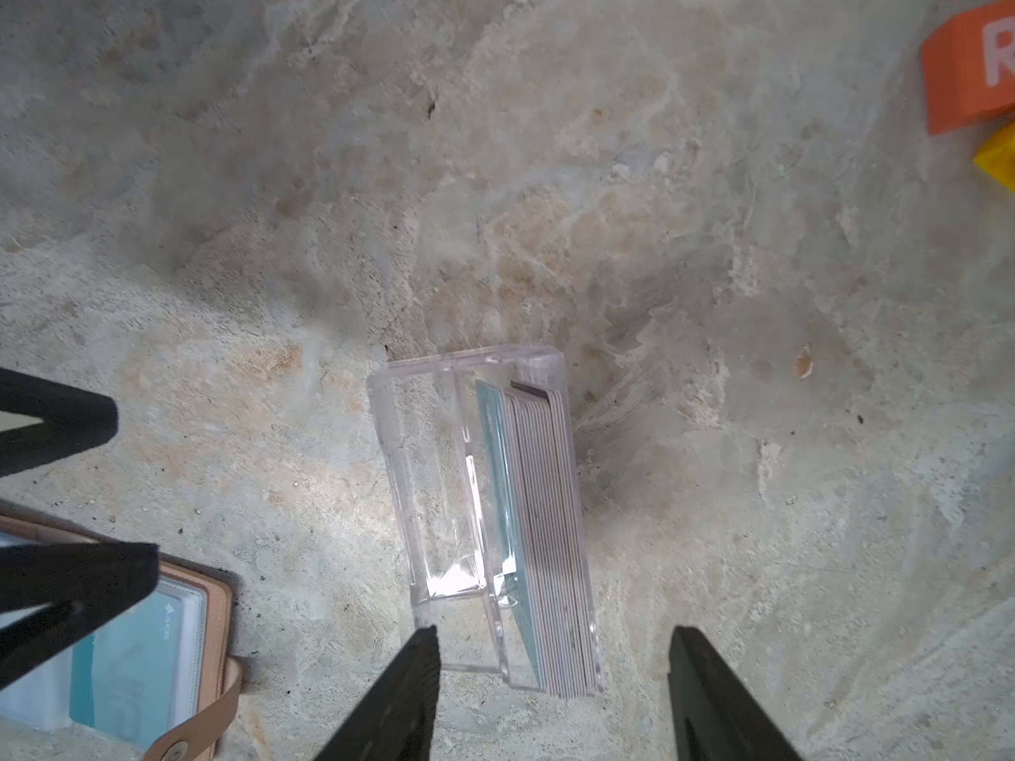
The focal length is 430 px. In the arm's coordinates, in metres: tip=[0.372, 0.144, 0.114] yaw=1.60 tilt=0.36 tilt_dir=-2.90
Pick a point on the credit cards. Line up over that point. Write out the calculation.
Credit cards: pixel (552, 527)
Where the gripper would land: (556, 585)
Gap right in the image ≈ -0.001 m
Gap up in the image ≈ 0.016 m
Image right, in the arm's axes = (cos(yaw), sin(yaw)) = (cos(1.60), sin(1.60)) = (-0.029, 1.000)
Image up, in the arm's axes = (-sin(yaw), cos(yaw)) = (-1.000, -0.029)
Move = gap right · image right + gap up · image up = -0.001 · (-0.029, 1.000) + 0.016 · (-1.000, -0.029) = (-0.016, -0.001) m
New position = tip + move = (0.372, 0.144) + (-0.016, -0.001) = (0.356, 0.143) m
Length of the move = √((-0.016)² + (-0.001)²) = 0.016 m
Lined up to begin with (within 0.02 m)? 0.016 < 0.02, so yes
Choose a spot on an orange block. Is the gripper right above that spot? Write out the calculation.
Orange block: pixel (987, 65)
Where the gripper would land: (556, 585)
Gap right in the image ≈ 0.139 m
Gap up in the image ≈ 0.150 m
Image right, in the arm's axes = (cos(yaw), sin(yaw)) = (cos(1.60), sin(1.60)) = (-0.029, 1.000)
Image up, in the arm's axes = (-sin(yaw), cos(yaw)) = (-1.000, -0.029)
Move = gap right · image right + gap up · image up = 0.139 · (-0.029, 1.000) + 0.150 · (-1.000, -0.029) = (-0.154, 0.135) m
New position = tip + move = (0.372, 0.144) + (-0.154, 0.135) = (0.218, 0.279) m
Length of the move = √((-0.154)² + 0.135²) = 0.205 m
Lined up (within 0.02 m)? 0.205 ≥ 0.02, so no
